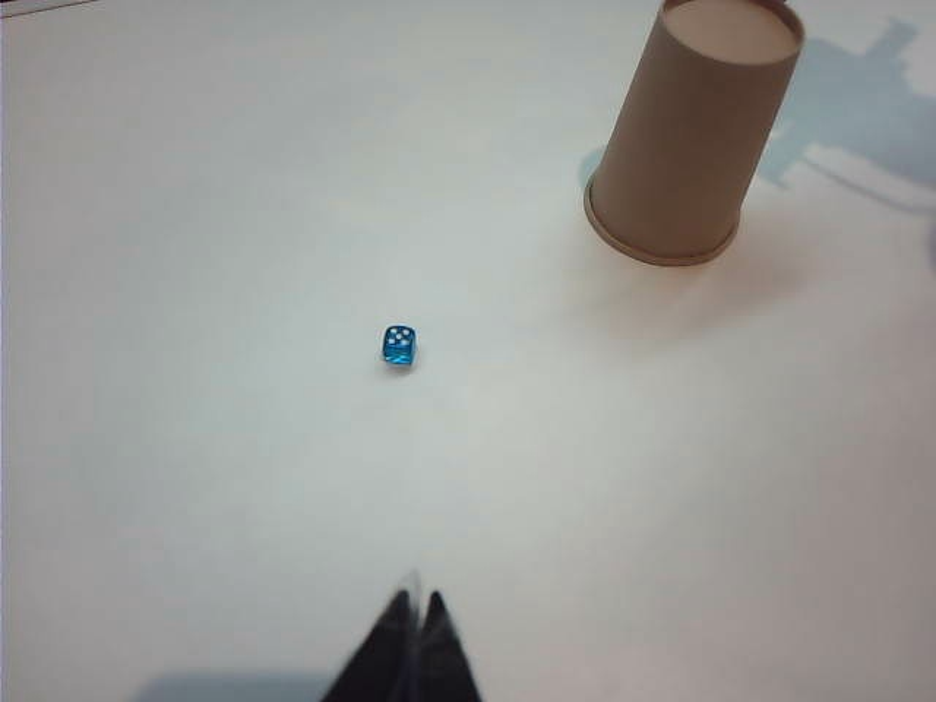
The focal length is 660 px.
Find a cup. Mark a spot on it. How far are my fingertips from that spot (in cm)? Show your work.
Where the fingertips would meet: pixel (415, 618), depth ≈ 9.5 cm
Cup: pixel (691, 135), depth ≈ 24.9 cm
Ahead = object depth - fingertip depth = 24.9 - 9.5 = 15.4 cm
Right of the fingertips ≈ 8.8 cm
Down from the fingertips ≈ -11.9 cm
Total distance = sqrt(ahead^2 + right^2 + down^2) = sqrt(15.4^2 + 8.8^2 + (-11.9)^2) = 21.4 cm
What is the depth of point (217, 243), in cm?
29.3
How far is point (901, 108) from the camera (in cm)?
37.0
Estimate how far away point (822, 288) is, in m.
0.296
